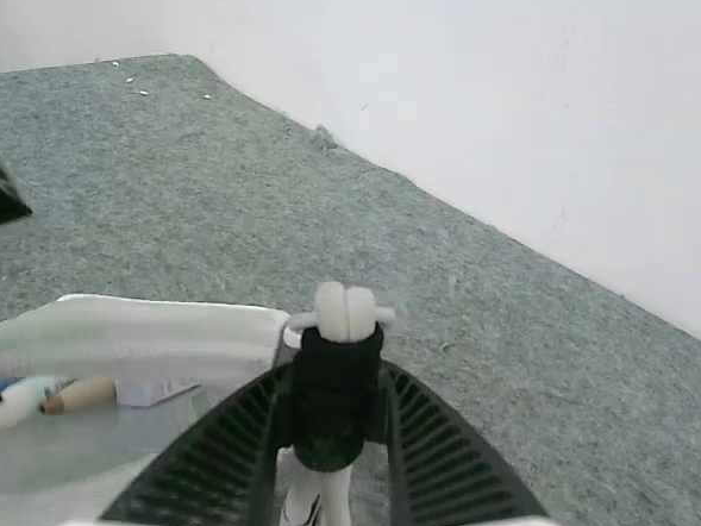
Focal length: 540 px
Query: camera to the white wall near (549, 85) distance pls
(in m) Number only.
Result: 0.432
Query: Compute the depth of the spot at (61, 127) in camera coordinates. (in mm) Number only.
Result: 504
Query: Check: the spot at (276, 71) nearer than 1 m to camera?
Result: yes
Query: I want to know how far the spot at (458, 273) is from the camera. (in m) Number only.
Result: 0.469
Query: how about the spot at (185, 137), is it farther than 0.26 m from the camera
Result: yes
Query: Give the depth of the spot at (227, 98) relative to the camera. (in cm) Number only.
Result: 63.6
